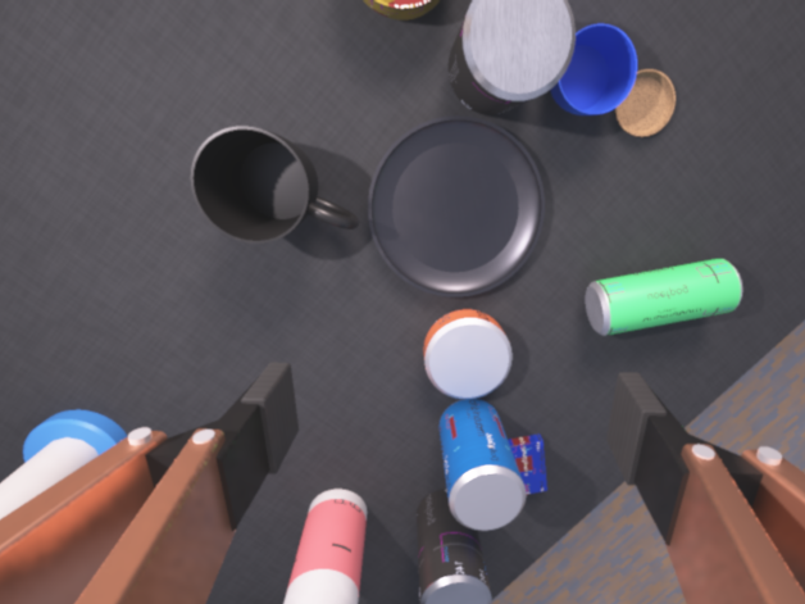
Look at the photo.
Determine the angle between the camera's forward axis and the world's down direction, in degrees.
17
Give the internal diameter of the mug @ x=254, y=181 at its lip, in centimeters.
7.8
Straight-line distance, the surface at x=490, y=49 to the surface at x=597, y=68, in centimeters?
15.4
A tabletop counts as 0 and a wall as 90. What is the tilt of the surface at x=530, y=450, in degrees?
1
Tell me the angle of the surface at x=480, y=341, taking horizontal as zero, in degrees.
0
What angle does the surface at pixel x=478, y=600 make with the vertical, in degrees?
90
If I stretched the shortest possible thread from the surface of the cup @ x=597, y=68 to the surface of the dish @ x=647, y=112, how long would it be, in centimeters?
0.8
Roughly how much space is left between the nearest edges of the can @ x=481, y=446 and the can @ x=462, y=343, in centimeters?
1.4
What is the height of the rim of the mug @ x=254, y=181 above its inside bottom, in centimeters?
7.9
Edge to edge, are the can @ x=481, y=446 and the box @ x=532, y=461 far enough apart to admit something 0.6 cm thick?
yes
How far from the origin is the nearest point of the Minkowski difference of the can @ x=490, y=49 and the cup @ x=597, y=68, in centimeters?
0.9
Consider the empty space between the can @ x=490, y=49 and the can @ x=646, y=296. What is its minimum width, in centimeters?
17.5
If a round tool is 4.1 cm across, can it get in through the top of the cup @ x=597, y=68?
yes
